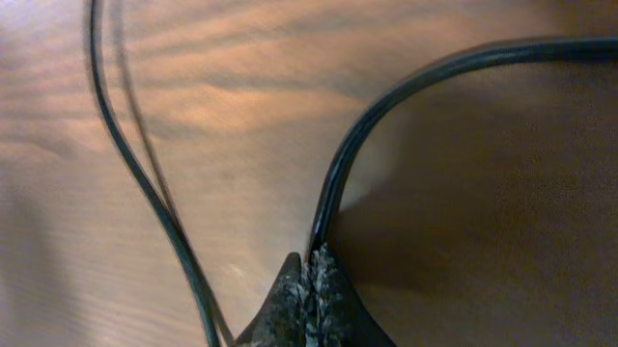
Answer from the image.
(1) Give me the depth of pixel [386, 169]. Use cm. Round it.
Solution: About 9 cm
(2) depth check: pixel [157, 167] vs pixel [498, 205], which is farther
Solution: Pixel [157, 167]
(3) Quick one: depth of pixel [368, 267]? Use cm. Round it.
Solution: About 9 cm
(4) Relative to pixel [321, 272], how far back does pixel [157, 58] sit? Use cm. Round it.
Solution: About 5 cm
